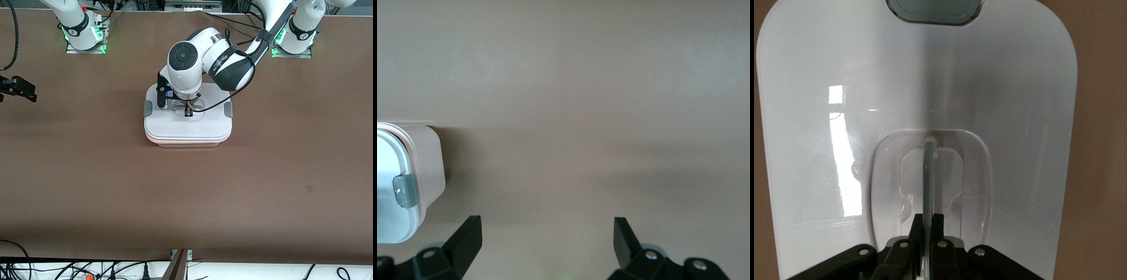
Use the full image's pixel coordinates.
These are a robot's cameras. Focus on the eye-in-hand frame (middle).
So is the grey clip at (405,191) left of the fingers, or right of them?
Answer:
left
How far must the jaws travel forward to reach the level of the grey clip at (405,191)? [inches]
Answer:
10.6 inches
